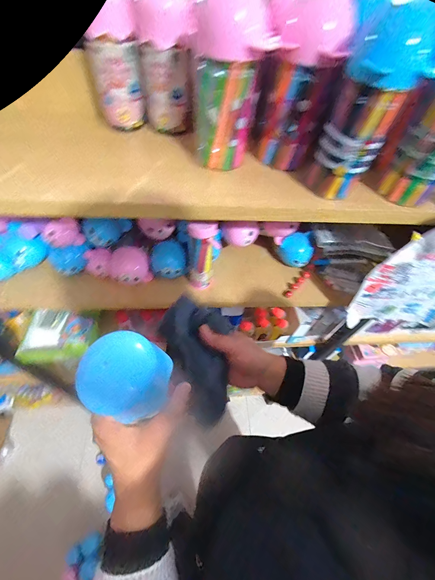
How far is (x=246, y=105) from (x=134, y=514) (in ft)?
1.602

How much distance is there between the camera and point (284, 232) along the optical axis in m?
0.562

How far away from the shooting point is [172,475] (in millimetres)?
305

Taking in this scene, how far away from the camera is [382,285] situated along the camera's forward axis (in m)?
0.473

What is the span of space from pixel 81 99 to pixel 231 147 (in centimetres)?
30.6

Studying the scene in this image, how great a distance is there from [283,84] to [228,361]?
379mm

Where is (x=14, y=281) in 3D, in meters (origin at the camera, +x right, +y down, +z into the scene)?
(-0.418, -0.018, 0.518)

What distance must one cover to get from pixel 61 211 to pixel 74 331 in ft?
1.380

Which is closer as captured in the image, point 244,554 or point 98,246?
point 244,554

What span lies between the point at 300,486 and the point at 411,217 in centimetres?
41.6

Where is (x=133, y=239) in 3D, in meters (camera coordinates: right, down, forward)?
(-0.184, -0.111, 0.551)

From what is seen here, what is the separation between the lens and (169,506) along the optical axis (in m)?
0.284

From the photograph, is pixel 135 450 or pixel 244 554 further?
pixel 244 554

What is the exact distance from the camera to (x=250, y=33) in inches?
11.47

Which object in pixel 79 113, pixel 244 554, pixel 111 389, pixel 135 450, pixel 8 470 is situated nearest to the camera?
pixel 111 389

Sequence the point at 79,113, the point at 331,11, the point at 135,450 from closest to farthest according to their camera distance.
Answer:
1. the point at 135,450
2. the point at 331,11
3. the point at 79,113

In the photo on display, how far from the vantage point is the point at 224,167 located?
0.400 meters

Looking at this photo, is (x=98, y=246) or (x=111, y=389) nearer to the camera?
(x=111, y=389)

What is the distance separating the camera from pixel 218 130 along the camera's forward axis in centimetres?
36.2

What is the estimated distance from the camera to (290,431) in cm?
32.6

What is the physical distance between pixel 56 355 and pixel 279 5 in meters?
0.838

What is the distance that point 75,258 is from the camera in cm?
51.7

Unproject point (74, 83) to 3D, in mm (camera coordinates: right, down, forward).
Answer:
(-258, -372, 451)
